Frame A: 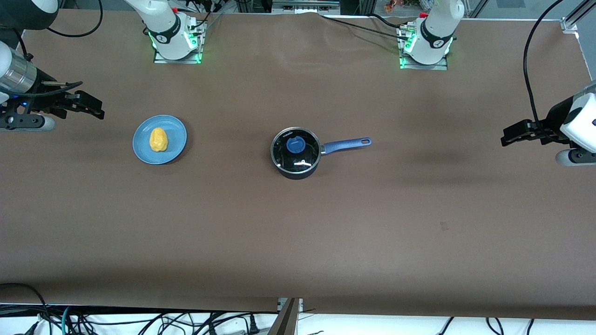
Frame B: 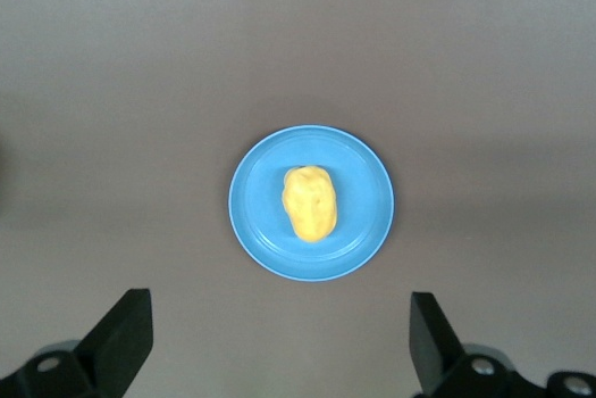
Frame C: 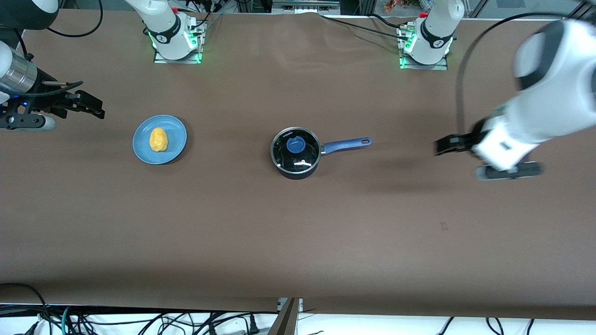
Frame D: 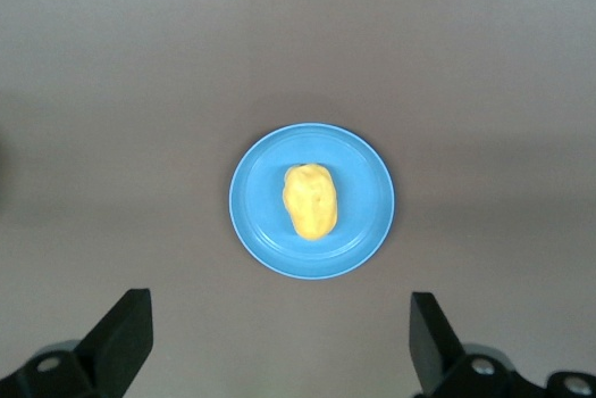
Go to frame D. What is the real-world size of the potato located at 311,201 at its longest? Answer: 86 millimeters
